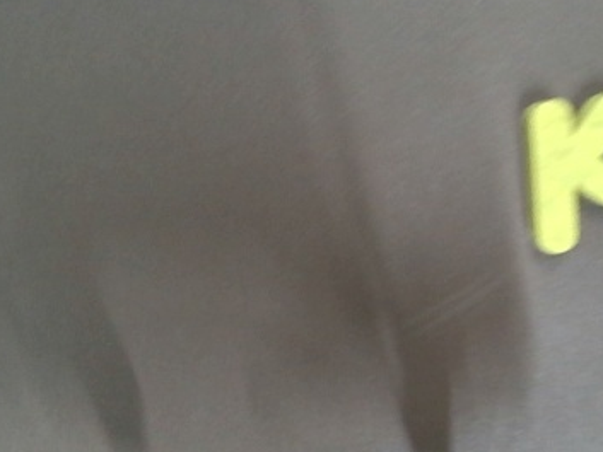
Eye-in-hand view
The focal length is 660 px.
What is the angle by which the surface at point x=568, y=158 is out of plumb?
87 degrees.
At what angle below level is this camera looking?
80 degrees.
